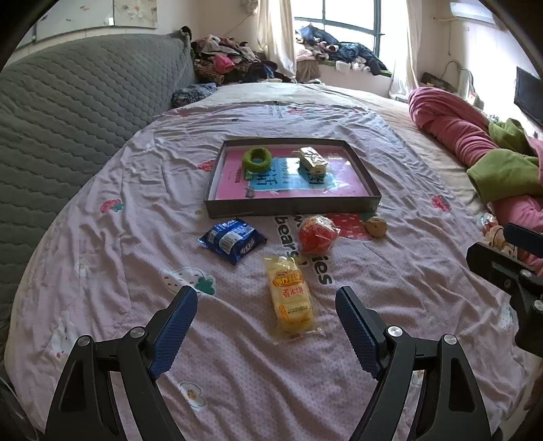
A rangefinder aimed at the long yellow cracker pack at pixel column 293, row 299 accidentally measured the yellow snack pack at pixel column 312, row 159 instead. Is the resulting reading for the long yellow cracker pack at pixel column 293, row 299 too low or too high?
too high

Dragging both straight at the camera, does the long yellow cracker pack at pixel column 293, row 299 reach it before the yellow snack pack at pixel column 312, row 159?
yes

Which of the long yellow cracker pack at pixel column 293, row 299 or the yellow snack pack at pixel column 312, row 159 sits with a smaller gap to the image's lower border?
the long yellow cracker pack

